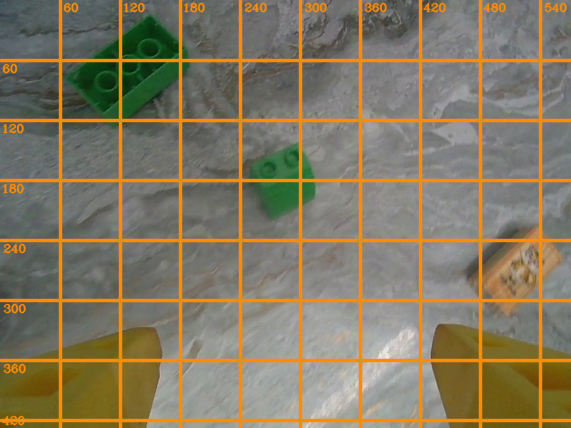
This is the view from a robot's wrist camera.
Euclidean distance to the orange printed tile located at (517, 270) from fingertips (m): 0.20
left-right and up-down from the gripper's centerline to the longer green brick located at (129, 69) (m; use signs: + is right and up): [-0.10, 0.06]
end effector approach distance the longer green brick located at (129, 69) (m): 0.16
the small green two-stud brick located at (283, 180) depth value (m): 0.20
